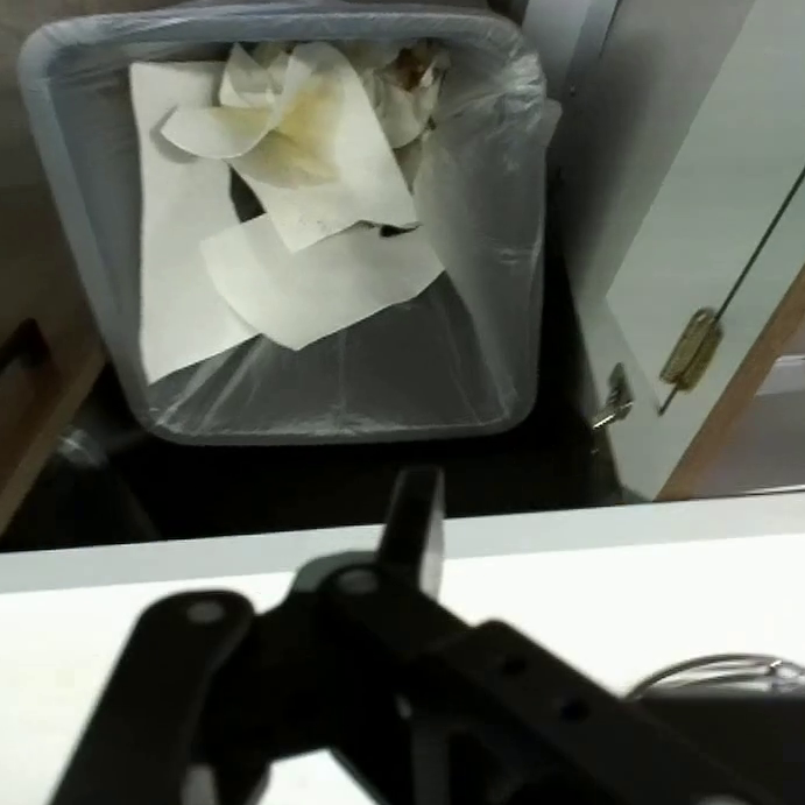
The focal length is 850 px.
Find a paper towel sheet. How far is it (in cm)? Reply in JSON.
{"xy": [195, 327], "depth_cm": 83.9}
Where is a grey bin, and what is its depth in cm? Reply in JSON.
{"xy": [423, 374], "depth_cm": 86.7}
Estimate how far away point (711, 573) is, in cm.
53.3
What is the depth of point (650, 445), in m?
0.58
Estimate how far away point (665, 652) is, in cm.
58.0
